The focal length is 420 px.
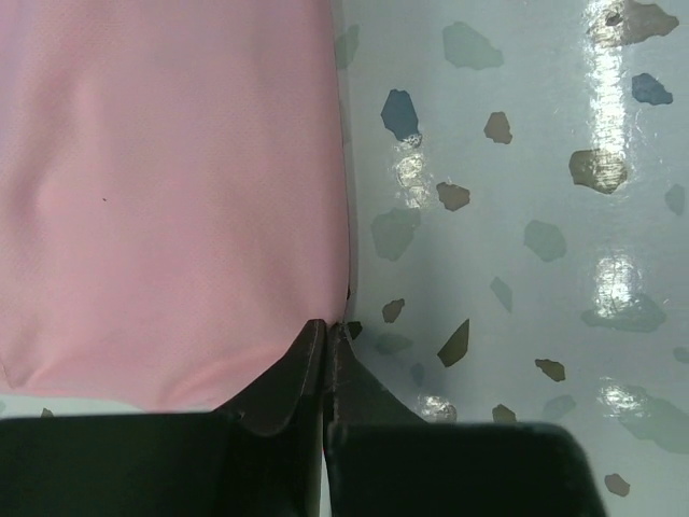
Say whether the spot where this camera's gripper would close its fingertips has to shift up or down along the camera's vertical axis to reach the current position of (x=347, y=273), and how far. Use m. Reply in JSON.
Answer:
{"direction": "up", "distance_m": 0.020}

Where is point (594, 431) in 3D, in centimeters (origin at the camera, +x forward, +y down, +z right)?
(13.5, 5.5, 7.9)

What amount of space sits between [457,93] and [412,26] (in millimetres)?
25

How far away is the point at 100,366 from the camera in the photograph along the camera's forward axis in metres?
0.182

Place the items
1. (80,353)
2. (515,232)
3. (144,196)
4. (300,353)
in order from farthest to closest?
(80,353)
(144,196)
(515,232)
(300,353)

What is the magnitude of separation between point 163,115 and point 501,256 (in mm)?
128

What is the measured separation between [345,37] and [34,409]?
0.231m

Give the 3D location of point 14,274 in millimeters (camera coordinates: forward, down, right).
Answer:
(179, 5, -145)

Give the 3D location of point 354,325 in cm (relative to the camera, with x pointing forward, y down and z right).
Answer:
(15.3, 2.3, 0.1)

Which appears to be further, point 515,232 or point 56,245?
point 56,245

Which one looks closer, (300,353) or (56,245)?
(300,353)

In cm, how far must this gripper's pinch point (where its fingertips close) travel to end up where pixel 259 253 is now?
3.7

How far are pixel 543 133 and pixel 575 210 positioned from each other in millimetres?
25

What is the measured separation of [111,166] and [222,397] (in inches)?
3.95

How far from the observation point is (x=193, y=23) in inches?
5.66

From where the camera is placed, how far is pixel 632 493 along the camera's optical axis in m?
0.135

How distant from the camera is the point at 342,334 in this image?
0.129 meters

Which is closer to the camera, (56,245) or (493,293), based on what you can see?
(493,293)

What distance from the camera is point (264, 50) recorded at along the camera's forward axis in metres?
0.139

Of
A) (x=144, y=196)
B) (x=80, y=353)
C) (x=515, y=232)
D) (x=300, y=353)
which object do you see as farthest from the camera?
(x=80, y=353)

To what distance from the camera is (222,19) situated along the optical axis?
0.141m

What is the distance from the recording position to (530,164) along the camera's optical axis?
0.127 metres

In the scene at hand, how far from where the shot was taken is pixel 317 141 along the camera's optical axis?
0.142 meters

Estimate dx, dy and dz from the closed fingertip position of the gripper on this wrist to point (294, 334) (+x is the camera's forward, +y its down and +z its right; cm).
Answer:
(0.7, 0.2, -1.3)

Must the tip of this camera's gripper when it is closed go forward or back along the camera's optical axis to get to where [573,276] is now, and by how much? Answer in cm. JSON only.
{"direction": "back", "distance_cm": 1.9}

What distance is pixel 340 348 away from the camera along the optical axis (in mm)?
113

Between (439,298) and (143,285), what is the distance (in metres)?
0.115
